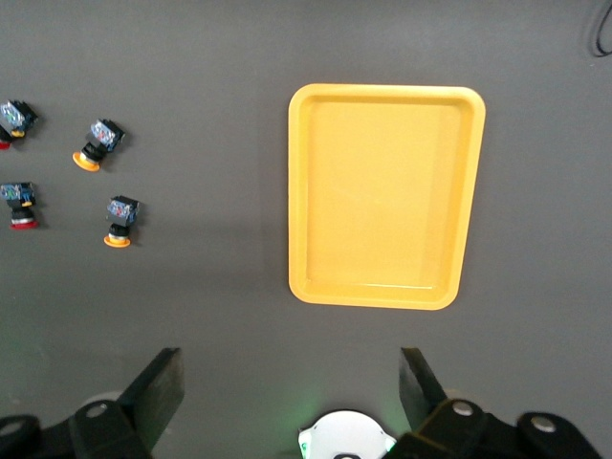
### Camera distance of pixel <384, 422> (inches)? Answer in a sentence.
In this image, the depth of pixel <384, 422> is roughly 27.8 in.

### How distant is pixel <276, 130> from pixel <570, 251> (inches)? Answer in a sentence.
A string stretched from pixel <570, 251> to pixel <276, 130> would measure 19.3 in.

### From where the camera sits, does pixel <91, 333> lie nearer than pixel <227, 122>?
no

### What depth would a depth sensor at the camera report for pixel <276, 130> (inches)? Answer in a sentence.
Pixel <276, 130> is at a depth of 21.8 in.

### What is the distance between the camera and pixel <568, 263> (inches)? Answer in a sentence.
Pixel <568, 263> sits 22.7 in from the camera.

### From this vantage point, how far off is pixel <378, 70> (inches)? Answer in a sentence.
Pixel <378, 70> appears at a camera distance of 20.3 in.

